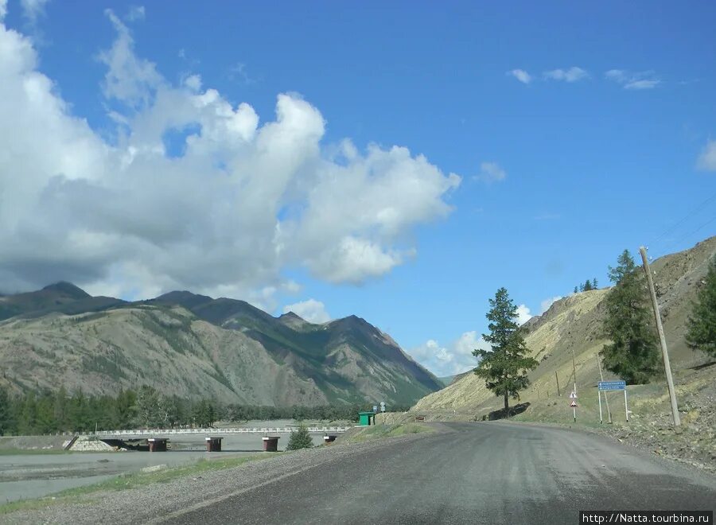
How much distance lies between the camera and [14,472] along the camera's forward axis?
7138 centimetres

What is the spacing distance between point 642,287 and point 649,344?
5.95 m

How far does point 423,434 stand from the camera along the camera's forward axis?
134 ft

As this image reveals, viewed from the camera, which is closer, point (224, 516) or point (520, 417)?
point (224, 516)

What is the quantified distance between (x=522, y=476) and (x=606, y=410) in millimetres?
42804

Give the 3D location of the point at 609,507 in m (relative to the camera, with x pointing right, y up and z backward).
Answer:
(4.96, -4.83, -12.24)

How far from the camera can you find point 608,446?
88.5ft

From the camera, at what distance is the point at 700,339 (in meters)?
58.8

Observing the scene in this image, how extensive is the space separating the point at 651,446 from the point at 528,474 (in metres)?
11.7

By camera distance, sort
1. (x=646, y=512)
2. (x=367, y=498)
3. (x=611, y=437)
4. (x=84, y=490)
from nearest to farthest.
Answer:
(x=646, y=512)
(x=367, y=498)
(x=84, y=490)
(x=611, y=437)

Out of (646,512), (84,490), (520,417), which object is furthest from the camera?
(520,417)

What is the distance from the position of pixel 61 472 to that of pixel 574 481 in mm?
71885

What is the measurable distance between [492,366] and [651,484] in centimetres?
5589

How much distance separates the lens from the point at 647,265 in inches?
1409

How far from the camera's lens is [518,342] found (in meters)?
70.4

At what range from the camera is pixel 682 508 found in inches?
476

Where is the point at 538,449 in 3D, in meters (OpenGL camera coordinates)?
(7.41, -7.70, -25.56)

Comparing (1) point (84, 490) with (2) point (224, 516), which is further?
(1) point (84, 490)

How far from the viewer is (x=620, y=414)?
5366cm

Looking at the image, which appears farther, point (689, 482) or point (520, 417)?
point (520, 417)

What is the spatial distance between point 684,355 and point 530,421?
90.5ft

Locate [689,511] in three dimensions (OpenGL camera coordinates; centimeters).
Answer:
(632, -474, -1185)

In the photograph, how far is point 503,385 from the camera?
70.0 meters
